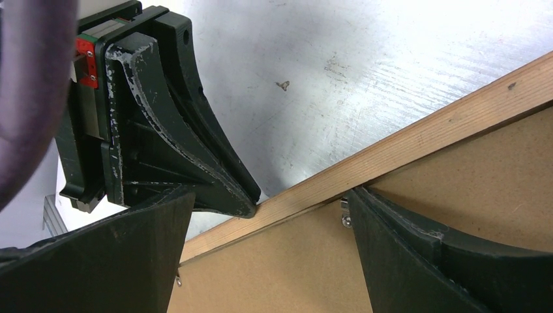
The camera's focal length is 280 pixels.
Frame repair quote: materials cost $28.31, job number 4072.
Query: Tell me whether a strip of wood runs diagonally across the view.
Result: Yes, a strip of wood runs diagonally across the view.
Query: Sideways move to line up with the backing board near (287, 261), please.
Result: 12 mm right.
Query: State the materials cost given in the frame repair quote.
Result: $28.31
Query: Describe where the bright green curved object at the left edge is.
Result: It's purple, not green, at the upper left.
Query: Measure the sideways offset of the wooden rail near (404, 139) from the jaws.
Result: 62 mm right.
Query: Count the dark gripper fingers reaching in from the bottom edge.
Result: Two gripper fingers.
